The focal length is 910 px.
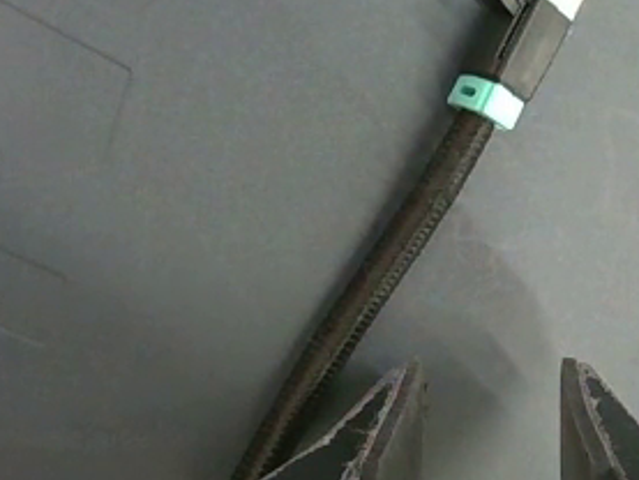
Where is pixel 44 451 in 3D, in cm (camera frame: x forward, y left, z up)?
(14.5, 4.0, -3.2)

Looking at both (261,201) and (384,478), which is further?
(261,201)

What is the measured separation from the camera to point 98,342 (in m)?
0.14

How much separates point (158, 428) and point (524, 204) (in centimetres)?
7.1

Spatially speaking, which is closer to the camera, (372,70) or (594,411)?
(594,411)

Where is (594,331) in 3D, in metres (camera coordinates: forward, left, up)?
(0.162, -0.051, -0.017)

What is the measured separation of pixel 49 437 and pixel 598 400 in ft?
0.27

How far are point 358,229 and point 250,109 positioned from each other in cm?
2.6

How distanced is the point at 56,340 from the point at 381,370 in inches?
1.99

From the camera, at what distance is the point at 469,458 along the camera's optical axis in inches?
6.23

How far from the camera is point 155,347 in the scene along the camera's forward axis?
147 millimetres

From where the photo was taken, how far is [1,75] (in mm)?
139

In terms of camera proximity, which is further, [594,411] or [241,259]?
[241,259]

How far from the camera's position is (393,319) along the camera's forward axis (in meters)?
0.15

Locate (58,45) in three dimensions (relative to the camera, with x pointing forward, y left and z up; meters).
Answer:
(0.141, 0.037, 0.028)

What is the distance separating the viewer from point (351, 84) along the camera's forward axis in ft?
0.49

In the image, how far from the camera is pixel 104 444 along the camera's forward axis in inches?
5.76

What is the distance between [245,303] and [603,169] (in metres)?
0.07

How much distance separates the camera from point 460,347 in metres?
0.16

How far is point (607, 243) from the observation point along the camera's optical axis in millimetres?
161
